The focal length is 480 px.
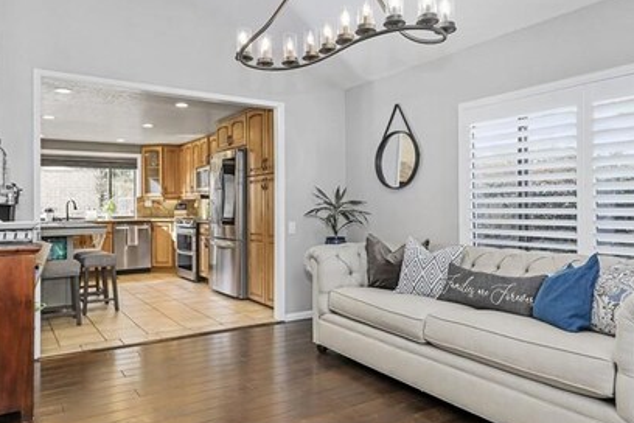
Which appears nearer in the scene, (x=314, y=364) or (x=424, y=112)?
(x=314, y=364)

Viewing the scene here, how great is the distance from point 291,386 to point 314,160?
2.58 meters

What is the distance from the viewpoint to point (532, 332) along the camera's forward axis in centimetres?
242

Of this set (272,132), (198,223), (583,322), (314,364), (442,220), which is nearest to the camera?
(583,322)

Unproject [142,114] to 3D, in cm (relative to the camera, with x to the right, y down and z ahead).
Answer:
(-241, -134, 647)

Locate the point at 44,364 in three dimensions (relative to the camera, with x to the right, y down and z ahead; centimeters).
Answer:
(-202, 113, 349)

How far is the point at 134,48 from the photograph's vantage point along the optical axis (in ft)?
13.3

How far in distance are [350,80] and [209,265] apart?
333 centimetres

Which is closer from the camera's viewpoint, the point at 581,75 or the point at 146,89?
the point at 581,75

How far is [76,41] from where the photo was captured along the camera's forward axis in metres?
3.75

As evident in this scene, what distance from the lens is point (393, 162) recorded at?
4.68 meters

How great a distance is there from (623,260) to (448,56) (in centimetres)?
215

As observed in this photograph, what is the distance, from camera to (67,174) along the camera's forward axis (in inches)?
350

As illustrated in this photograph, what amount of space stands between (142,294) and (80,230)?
1607 mm

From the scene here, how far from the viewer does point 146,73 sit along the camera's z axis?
4104 mm

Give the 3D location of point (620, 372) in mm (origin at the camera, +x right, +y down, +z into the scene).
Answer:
(1222, 648, 2037)

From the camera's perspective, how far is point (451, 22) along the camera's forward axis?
2225mm

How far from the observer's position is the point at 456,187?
411 cm

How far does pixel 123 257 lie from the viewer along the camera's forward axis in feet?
27.0

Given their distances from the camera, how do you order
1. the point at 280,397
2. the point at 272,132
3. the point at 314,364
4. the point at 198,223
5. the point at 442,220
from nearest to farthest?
the point at 280,397
the point at 314,364
the point at 442,220
the point at 272,132
the point at 198,223

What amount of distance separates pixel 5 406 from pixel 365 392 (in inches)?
80.3

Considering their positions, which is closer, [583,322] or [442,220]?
[583,322]

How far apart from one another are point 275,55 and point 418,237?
7.34ft
